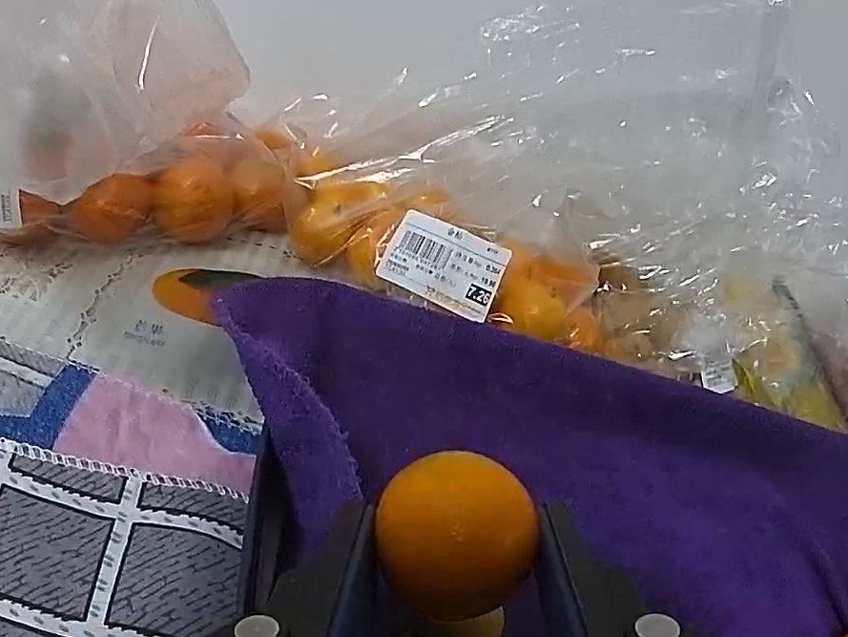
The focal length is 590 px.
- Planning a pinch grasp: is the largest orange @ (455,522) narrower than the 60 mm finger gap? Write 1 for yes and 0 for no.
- 1
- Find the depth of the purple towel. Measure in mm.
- From the look of it, the purple towel is 246 mm from the camera.
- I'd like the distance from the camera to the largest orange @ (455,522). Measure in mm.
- The largest orange @ (455,522) is at a depth of 104 mm.
